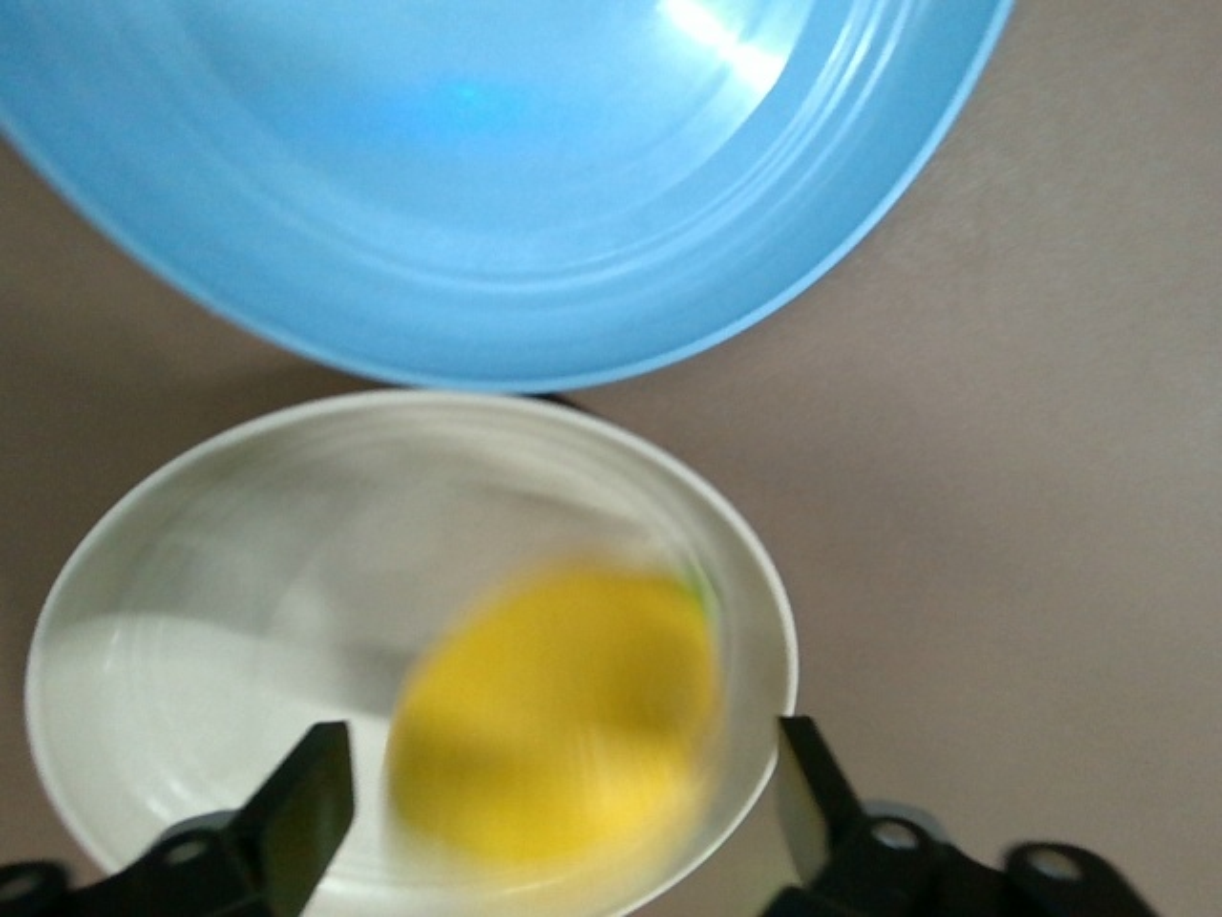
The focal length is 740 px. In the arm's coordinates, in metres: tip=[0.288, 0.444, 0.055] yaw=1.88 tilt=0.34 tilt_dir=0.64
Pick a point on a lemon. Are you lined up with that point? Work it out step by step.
Lemon: at (558, 711)
Where the gripper would land: (558, 634)
Offset right in the picture ≈ -0.001 m
Offset up in the picture ≈ -0.017 m
Picture right, in the arm's axes = (cos(yaw), sin(yaw)) = (cos(1.88), sin(1.88)) = (-0.304, 0.953)
Picture up, in the arm's axes = (-sin(yaw), cos(yaw)) = (-0.953, -0.304)
Move = offset right × picture right + offset up × picture up = -0.001 × (-0.304, 0.953) + (-0.017) × (-0.953, -0.304) = (0.017, 0.004) m
New position = tip + move = (0.288, 0.444) + (0.017, 0.004) = (0.305, 0.448) m
Length of the move = √(0.017² + 0.004²) = 0.017 m
Lined up (within 0.02 m)? 0.017 < 0.02, so yes
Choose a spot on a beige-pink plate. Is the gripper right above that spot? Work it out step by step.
Beige-pink plate: at (172, 631)
Where the gripper would land: (558, 634)
Offset right in the picture ≈ -0.099 m
Offset up in the picture ≈ 0.004 m
Picture right, in the arm's axes = (cos(yaw), sin(yaw)) = (cos(1.88), sin(1.88)) = (-0.304, 0.953)
Picture up, in the arm's axes = (-sin(yaw), cos(yaw)) = (-0.953, -0.304)
Move = offset right × picture right + offset up × picture up = -0.099 × (-0.304, 0.953) + 0.004 × (-0.953, -0.304) = (0.026, -0.096) m
New position = tip + move = (0.288, 0.444) + (0.026, -0.096) = (0.314, 0.348) m
Length of the move = √(0.026² + (-0.096)²) = 0.099 m
Lined up (within 0.02 m)? 0.099 ≥ 0.02, so no
